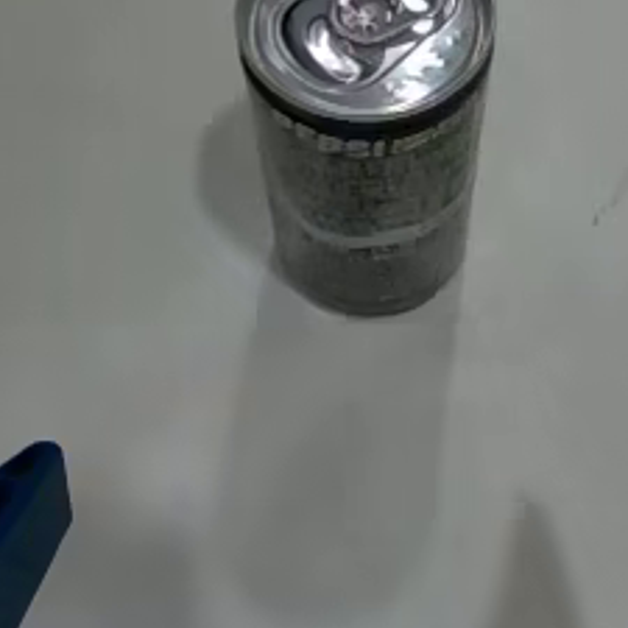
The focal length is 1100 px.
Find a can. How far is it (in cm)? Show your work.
Position in the image: (369, 146)
Endpoints: (252, 114), (484, 114)
Size in pixels = 484 − 252 = 232 px
Real size ≈ 4.7 cm
Distance = focal length × real size ÷ size in pixels = 1100 × 4.7 ÷ 232 = 22.3 cm
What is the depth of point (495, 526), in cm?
26.2
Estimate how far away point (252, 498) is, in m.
0.26
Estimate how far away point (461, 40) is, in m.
0.21
